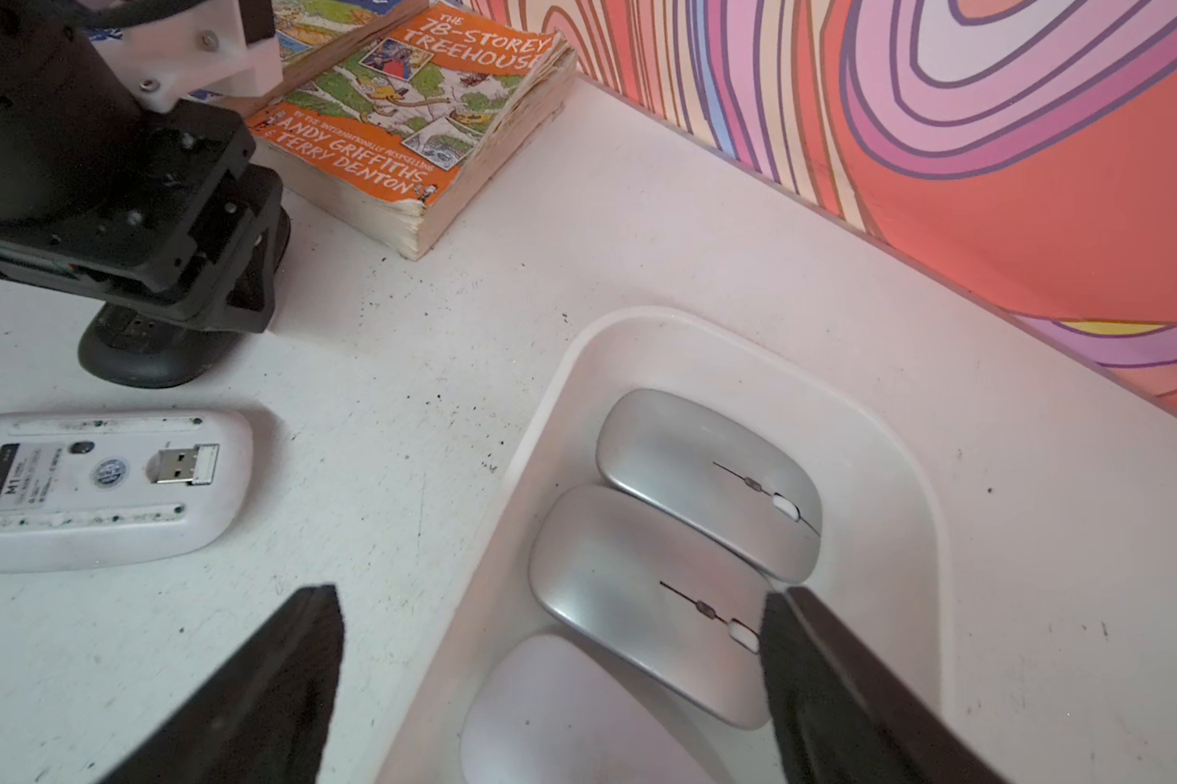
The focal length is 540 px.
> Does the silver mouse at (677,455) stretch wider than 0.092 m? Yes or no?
no
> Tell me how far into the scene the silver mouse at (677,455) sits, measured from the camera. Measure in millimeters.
Maybe 263 mm.
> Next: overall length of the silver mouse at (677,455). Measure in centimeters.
It comes to about 11.6 cm.
